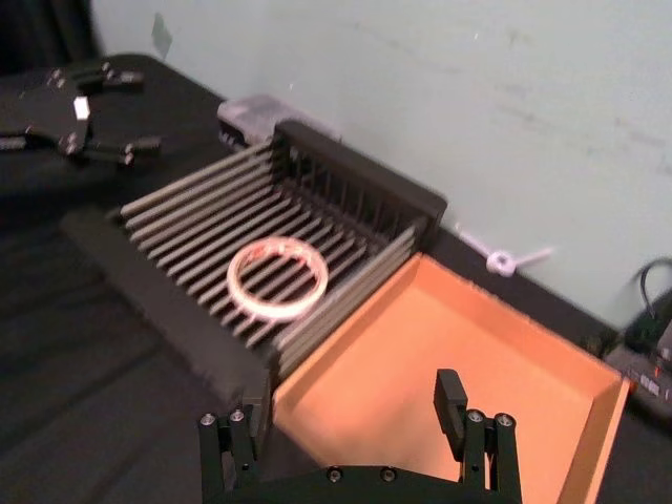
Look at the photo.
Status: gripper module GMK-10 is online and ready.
(1) depth of pixel [371, 309]
In meters, please. Leave out the unit.
Solution: 0.357
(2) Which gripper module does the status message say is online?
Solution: The message says gripper module GMK-10 is online.
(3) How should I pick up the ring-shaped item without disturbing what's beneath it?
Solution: Grip it gently by its rim and lift it straight up.
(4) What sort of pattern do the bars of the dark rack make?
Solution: They form a striped pattern of parallel light grey bars with dark gaps between them.
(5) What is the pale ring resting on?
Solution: The slatted rack
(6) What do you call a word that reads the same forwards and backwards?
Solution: A word that reads the same in both directions is called a palindrome.
(7) Tell me: pixel [597, 51] or the tape at pixel [278, 277], which is nearer the camera?
Solution: pixel [597, 51]
(8) How long would a straight line from pixel [419, 351] to the tape at pixel [278, 277] be? In meters, please. Leave out the unit.
Solution: 0.149
